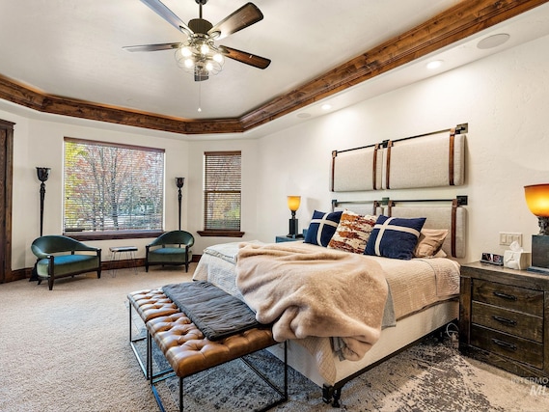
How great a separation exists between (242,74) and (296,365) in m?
3.29

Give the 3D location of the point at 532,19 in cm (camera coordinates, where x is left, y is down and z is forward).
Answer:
(-193, -140, 216)

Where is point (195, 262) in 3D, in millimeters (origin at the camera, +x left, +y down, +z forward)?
(1649, 1186, 5919)

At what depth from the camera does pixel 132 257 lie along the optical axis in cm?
558

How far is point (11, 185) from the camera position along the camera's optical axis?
4375 mm

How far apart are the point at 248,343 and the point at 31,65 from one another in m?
4.13

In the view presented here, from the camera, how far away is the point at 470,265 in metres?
2.33

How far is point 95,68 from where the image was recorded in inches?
137

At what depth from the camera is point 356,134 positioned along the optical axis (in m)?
3.84

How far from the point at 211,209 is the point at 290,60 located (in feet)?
11.9

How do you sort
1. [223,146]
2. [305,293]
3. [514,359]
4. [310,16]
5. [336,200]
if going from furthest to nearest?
[223,146] → [336,200] → [310,16] → [514,359] → [305,293]

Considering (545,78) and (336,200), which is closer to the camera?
(545,78)

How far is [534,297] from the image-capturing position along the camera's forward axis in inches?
77.9

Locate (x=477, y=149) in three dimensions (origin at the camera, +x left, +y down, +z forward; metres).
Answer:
(-1.93, -0.54, 2.73)

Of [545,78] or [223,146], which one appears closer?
[545,78]

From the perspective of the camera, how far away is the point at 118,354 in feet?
7.59

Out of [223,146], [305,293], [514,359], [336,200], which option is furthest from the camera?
[223,146]

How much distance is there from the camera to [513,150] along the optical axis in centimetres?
251

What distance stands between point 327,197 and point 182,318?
9.32 ft

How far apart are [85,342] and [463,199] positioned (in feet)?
12.4

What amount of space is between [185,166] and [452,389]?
562 cm

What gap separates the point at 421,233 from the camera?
2827mm
